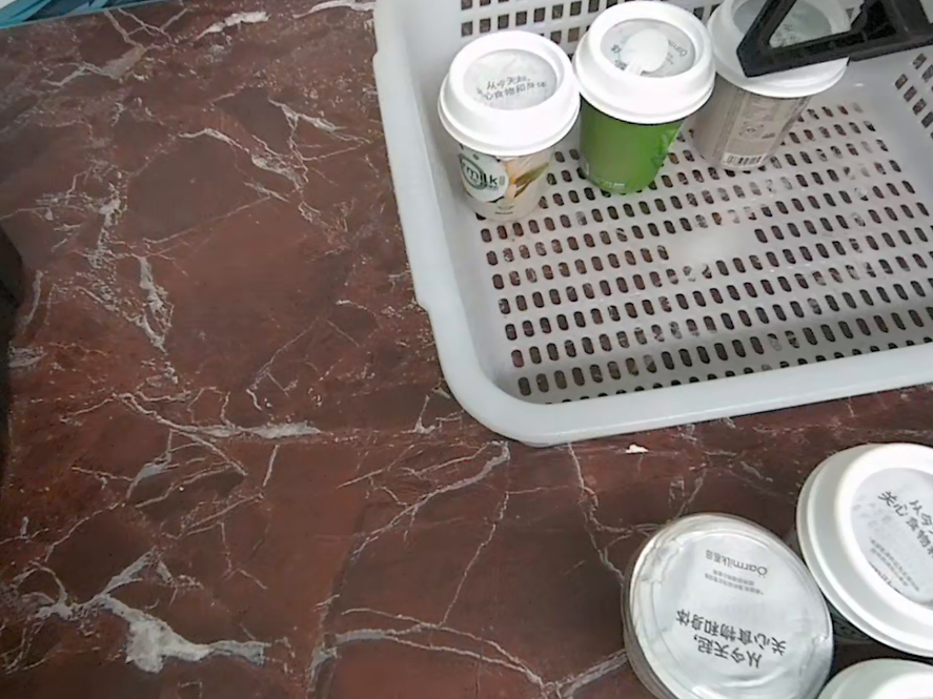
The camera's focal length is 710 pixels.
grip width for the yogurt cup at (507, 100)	0.064 m
